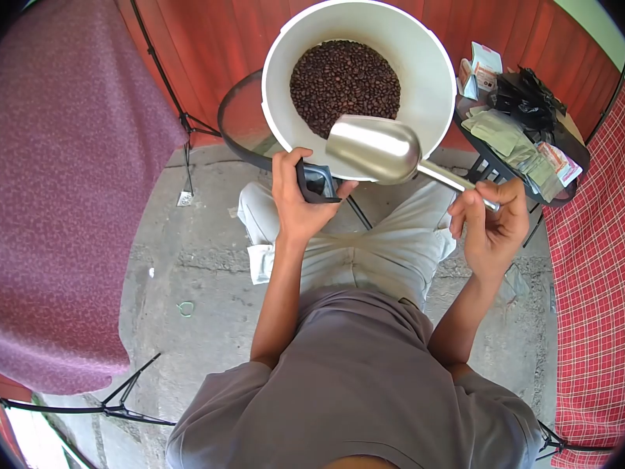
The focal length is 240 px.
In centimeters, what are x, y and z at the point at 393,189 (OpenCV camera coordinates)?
(40.5, -22.7, 114.5)

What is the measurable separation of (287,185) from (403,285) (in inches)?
11.45

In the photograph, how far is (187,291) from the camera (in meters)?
1.035

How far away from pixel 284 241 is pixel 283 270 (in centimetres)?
4.4

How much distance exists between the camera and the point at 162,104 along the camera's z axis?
855 millimetres

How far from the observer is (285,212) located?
31.1cm

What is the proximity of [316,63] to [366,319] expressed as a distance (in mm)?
456

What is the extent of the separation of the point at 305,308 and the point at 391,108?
391mm

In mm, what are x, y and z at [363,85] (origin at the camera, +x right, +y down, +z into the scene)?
(92, -273, 373)

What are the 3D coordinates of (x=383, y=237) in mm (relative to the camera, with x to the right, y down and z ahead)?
(162, 8, 533)

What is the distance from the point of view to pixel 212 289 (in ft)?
3.419

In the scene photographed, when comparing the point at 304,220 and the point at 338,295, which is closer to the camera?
the point at 304,220

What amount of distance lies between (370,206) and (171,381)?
1.298m

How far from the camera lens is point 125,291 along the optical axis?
100.6 cm

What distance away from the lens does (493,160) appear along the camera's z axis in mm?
469

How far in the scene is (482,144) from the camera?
0.462 metres

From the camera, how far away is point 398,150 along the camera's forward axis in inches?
8.98

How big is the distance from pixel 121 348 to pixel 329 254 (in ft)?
2.468

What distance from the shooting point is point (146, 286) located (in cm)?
104.1

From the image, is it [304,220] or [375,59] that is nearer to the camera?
[304,220]
